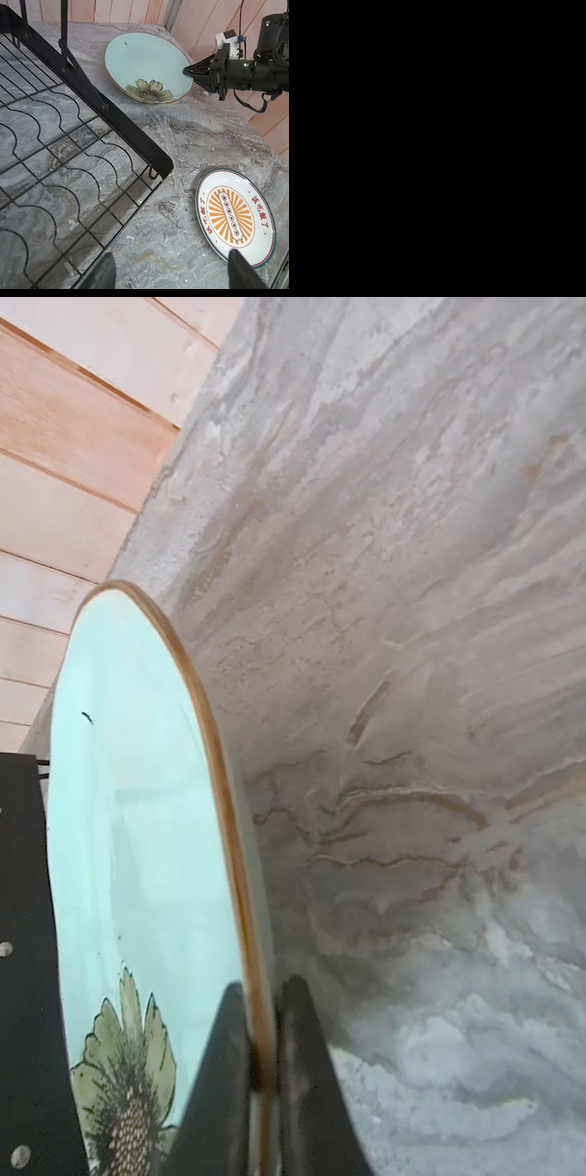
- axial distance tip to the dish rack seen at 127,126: 25.3 centimetres
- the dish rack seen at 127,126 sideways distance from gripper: 7.0 centimetres to the left
